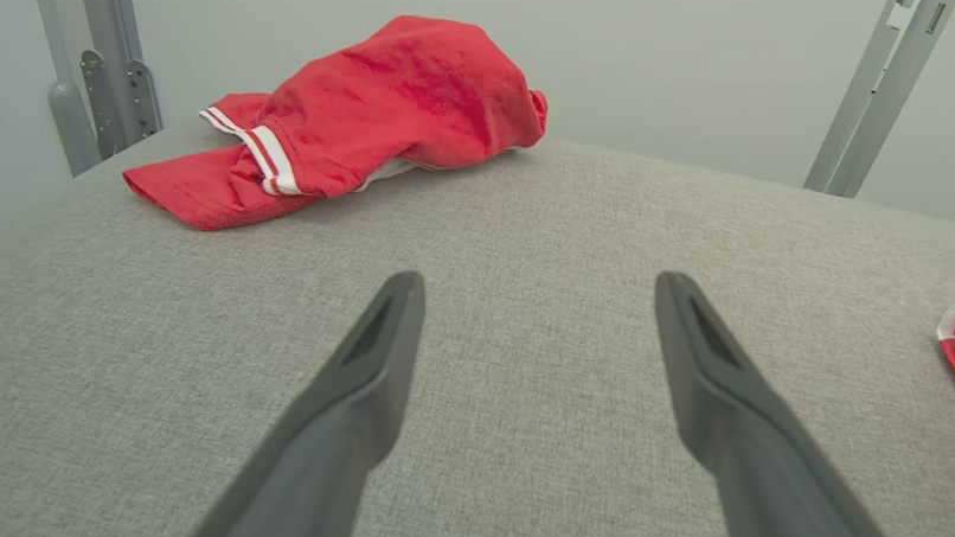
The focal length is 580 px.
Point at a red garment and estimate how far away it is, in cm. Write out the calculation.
Location: (418, 101)
Edges: (123, 174), (518, 68)
Apparent size = √((518 − 123)² + (174 − 68)²) = 409 px
Real size ≈ 24.1 cm
Depth = focal length × real size ÷ apparent size = 580 × 24.1 ÷ 409 = 34.2 cm
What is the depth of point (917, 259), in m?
0.39
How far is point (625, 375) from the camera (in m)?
0.26
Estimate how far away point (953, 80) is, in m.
0.69
